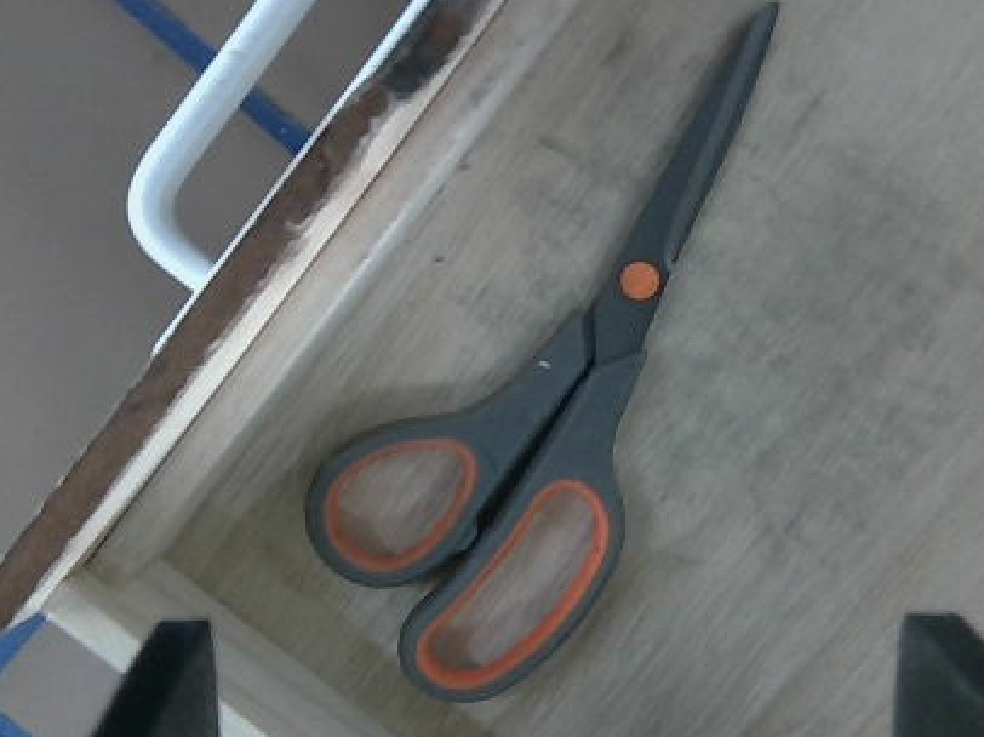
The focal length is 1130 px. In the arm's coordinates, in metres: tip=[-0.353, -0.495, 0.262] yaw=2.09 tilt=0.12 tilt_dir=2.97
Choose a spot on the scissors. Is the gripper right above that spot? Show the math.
Scissors: pixel (495, 488)
Spot straight below the gripper: (495, 446)
Gap right in the image ≈ 0.001 m
Gap up in the image ≈ -0.011 m
Image right, in the arm's axes = (cos(yaw), sin(yaw)) = (cos(2.09), sin(2.09)) = (-0.496, 0.868)
Image up, in the arm's axes = (-sin(yaw), cos(yaw)) = (-0.868, -0.496)
Move = gap right × image right + gap up × image up = 0.001 × (-0.496, 0.868) + (-0.011) × (-0.868, -0.496) = (0.009, 0.006) m
Target = tip + move = (-0.353, -0.495) + (0.009, 0.006) = (-0.344, -0.489) m
Length of the move = √(0.009² + 0.006²) = 0.011 m
Lined up (within 0.02 m)? 0.011 < 0.02, so yes
